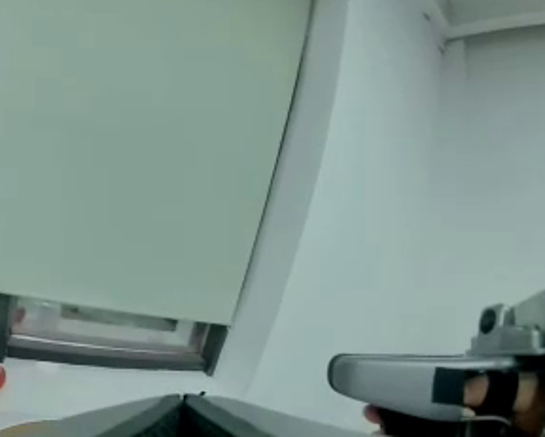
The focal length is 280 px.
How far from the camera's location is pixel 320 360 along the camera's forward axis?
47.69 inches

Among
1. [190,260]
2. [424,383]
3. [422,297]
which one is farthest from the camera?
[422,297]

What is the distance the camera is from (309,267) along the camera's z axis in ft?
3.589

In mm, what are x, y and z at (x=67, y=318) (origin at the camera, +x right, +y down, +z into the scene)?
(-848, 418, 941)

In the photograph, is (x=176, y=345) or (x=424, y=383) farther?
(x=176, y=345)

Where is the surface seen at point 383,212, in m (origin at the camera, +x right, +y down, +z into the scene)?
(0.517, -0.032, 1.374)

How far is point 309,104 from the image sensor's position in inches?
47.68

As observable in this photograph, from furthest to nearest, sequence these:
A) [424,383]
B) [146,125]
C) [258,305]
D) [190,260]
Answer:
1. [258,305]
2. [190,260]
3. [146,125]
4. [424,383]

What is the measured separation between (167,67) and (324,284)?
0.995 m

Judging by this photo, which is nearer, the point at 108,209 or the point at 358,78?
the point at 108,209

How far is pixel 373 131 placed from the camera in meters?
1.290

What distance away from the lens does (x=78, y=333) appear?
95.7 cm

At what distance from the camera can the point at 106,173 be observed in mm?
784

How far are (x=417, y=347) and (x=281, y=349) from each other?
1.195m

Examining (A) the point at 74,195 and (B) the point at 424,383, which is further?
(A) the point at 74,195

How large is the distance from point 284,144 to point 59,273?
1013 millimetres

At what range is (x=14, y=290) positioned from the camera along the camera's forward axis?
60.5 centimetres

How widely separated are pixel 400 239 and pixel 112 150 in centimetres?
137.8

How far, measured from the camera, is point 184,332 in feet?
4.255

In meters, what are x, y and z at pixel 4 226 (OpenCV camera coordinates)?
(-0.755, -0.002, 0.588)

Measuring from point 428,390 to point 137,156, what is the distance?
924 millimetres

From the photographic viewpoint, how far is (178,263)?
0.965 m

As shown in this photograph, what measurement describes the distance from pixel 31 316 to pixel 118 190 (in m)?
0.691
